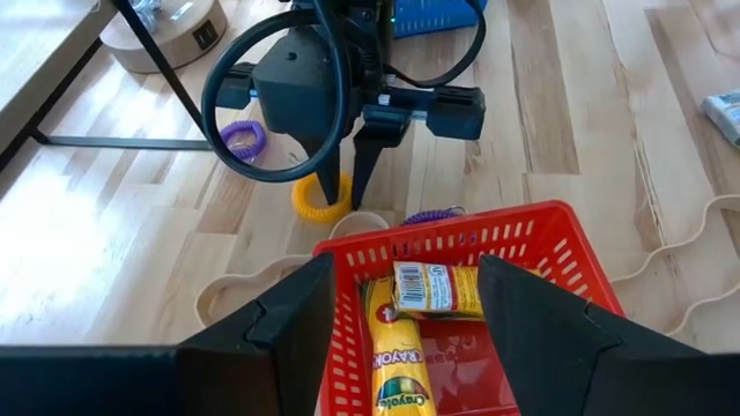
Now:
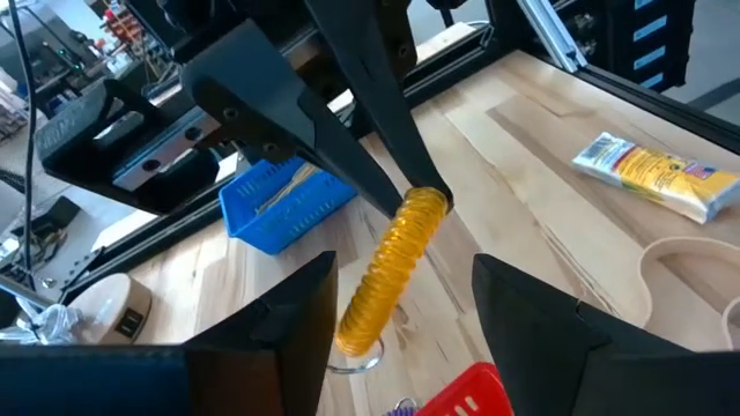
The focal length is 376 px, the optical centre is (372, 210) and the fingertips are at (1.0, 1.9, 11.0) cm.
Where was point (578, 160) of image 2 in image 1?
[713, 98]
